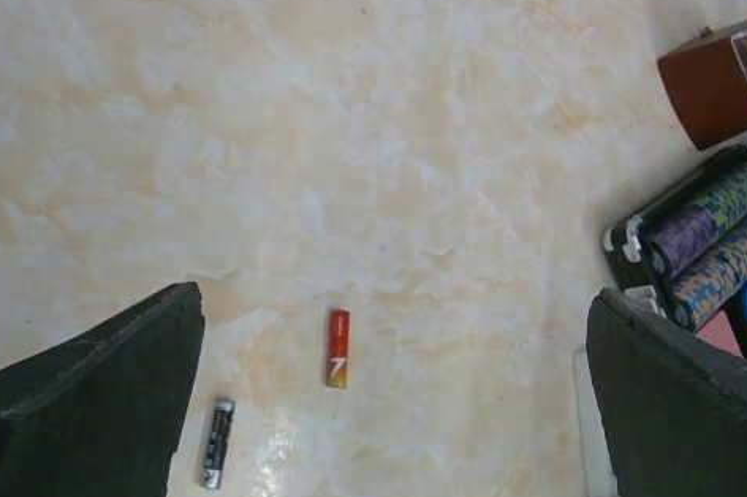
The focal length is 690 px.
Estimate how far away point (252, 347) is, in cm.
36.4
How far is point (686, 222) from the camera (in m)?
0.520
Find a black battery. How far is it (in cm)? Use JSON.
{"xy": [217, 442], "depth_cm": 33.9}
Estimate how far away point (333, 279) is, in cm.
39.8
